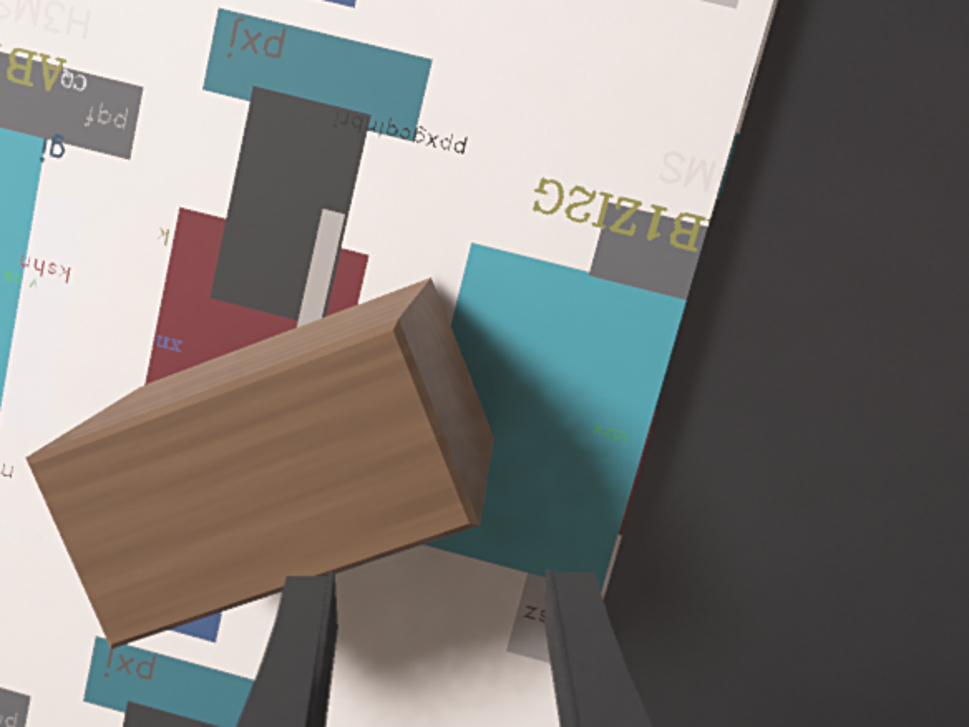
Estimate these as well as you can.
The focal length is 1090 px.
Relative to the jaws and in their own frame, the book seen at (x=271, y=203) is 3.6 cm left, 1.6 cm up and 11.9 cm forward.
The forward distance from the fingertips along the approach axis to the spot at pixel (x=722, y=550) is 10.1 cm.
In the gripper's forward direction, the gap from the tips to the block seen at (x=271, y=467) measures 5.1 cm.
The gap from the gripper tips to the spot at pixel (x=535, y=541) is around 11.4 cm.
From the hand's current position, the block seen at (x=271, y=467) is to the left.
